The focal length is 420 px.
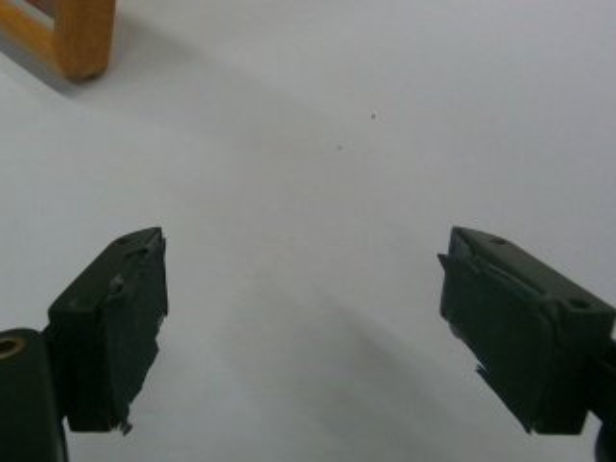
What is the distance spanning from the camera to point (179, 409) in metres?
0.11

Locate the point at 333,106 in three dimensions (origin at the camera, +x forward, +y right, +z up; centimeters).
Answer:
(18.6, 1.1, 5.5)

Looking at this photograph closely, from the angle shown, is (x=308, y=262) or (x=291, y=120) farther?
(x=291, y=120)

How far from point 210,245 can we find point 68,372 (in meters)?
0.08

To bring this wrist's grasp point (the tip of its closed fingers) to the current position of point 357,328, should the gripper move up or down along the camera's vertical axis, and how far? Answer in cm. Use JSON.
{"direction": "down", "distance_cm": 2.4}

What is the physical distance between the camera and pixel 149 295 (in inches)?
3.23

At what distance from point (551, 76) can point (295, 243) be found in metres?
0.16

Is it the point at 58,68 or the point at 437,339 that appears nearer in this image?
the point at 437,339

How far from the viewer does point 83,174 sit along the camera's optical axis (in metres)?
0.15

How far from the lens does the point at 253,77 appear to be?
191 millimetres

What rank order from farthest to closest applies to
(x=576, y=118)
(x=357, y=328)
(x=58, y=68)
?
(x=576, y=118) > (x=58, y=68) > (x=357, y=328)

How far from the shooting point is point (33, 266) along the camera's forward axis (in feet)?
0.42

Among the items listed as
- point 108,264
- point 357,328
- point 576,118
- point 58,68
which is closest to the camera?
point 108,264

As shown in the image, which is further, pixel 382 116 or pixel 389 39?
pixel 389 39

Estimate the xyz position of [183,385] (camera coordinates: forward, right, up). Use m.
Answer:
(0.115, -0.035, -0.044)

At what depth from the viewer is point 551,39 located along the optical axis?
0.770ft

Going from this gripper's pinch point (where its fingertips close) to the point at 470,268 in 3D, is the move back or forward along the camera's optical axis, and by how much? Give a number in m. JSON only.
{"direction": "back", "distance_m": 0.025}

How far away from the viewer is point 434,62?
212 mm

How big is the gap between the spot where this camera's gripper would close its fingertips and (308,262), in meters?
0.03

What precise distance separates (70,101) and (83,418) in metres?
0.15

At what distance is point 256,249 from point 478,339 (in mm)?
77

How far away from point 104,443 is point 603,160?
21.3 cm

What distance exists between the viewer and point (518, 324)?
2.99 inches

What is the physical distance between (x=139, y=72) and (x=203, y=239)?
0.320 ft

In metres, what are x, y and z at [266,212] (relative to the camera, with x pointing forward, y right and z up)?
(0.151, -0.015, 0.007)

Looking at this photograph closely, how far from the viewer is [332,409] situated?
0.12 meters

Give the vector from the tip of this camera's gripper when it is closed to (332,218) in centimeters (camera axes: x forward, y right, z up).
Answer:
(4.0, 1.0, 1.1)
